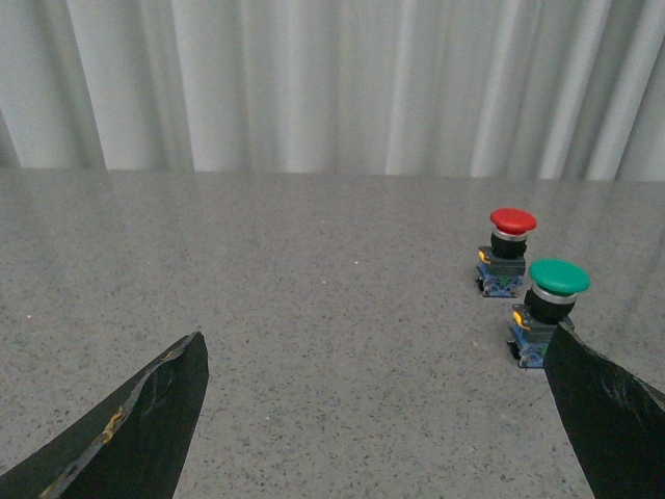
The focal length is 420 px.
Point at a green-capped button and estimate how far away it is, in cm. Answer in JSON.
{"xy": [557, 276], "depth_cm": 27.1}
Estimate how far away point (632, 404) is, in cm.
7.4
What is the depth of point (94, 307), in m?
0.361
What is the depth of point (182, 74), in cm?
60.8
